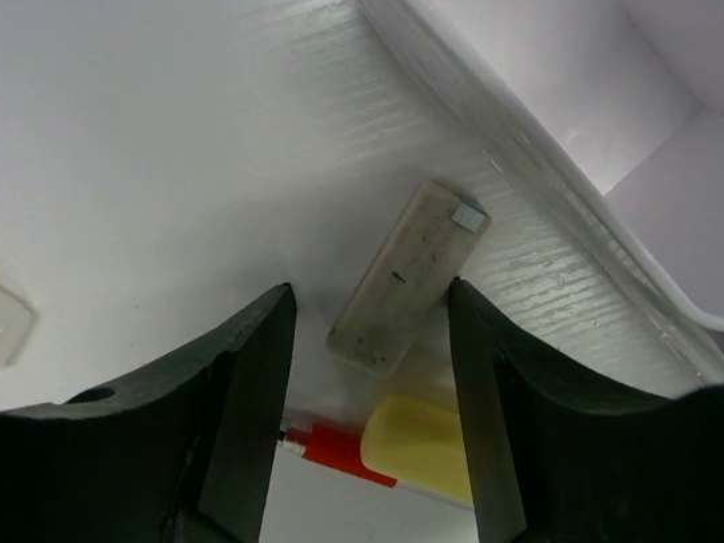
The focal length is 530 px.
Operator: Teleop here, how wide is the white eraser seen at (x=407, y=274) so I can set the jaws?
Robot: 2.1 centimetres.
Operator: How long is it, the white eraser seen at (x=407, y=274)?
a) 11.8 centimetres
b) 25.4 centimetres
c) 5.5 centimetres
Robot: c)
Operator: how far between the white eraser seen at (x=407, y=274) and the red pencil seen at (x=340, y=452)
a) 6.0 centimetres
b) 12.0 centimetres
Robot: a)
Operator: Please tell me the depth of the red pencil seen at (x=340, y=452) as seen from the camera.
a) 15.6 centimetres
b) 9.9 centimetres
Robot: a)
